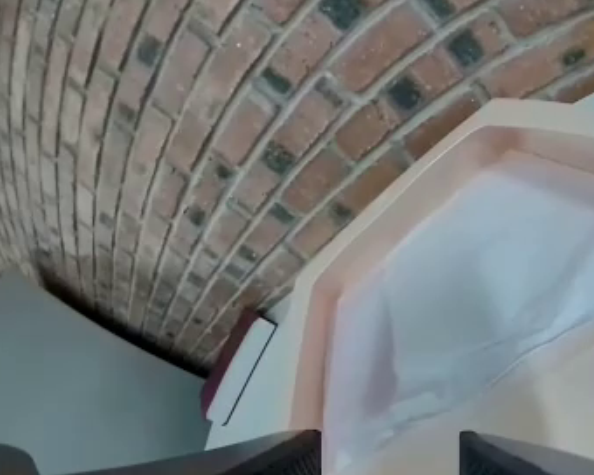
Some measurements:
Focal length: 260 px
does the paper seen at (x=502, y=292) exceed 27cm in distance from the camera no
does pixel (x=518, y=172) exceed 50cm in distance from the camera no
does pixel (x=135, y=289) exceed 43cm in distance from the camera yes
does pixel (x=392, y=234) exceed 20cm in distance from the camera yes
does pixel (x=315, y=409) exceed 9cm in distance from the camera yes
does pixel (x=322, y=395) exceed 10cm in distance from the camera yes
